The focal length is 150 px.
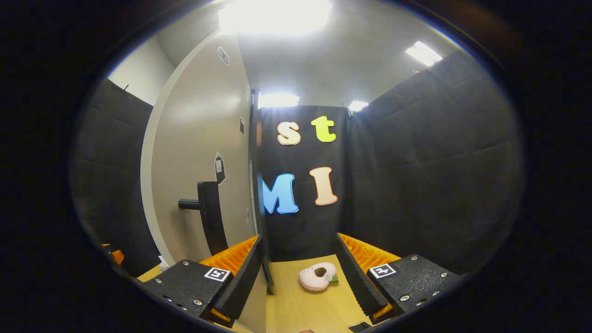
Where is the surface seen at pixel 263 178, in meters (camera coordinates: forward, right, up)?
(1.003, -0.230, -0.068)

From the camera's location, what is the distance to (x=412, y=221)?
59.3cm

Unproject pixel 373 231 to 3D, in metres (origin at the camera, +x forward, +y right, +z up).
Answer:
(0.800, 0.497, -0.458)

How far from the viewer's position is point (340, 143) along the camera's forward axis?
1163 mm

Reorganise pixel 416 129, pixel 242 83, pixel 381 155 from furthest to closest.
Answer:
pixel 381 155
pixel 416 129
pixel 242 83

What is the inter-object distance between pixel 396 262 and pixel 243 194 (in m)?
0.347

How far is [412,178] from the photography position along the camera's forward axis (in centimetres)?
65.2

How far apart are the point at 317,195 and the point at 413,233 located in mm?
702

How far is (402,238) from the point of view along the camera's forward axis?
61.1 cm

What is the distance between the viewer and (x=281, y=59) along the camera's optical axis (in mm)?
1607

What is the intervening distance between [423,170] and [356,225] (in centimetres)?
61.2

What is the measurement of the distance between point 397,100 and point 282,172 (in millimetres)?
1029

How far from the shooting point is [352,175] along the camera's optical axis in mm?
1070

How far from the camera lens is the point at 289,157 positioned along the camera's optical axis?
1.078 m

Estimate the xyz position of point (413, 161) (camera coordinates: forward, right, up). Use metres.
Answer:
(0.658, 0.670, 0.058)

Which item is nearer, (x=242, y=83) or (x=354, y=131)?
(x=242, y=83)

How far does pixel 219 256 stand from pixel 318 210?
0.959 m

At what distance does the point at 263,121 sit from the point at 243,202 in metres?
0.987

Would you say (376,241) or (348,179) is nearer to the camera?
(376,241)

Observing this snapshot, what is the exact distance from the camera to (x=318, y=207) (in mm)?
991

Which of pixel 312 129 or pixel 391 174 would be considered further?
pixel 312 129

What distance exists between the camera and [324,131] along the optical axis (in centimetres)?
118.8

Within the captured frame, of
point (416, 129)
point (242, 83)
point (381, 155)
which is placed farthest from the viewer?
point (381, 155)
